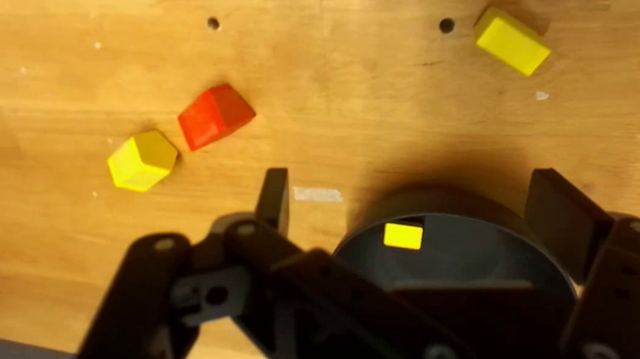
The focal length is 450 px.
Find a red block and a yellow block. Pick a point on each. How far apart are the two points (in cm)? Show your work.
Red block: pixel (215, 116), depth ~ 31.1 cm
Yellow block: pixel (142, 161), depth ~ 34.5 cm
Gap across the image ~ 7.3 cm
Depth gap = 34.5 - 31.1 = 3.4 cm
Total distance = sqrt(gap across the image**2 + depth gap**2) = sqrt(7.3**2 + 3.4**2) = 8.1 cm
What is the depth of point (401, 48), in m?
0.29
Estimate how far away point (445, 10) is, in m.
0.27
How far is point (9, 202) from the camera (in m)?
0.47
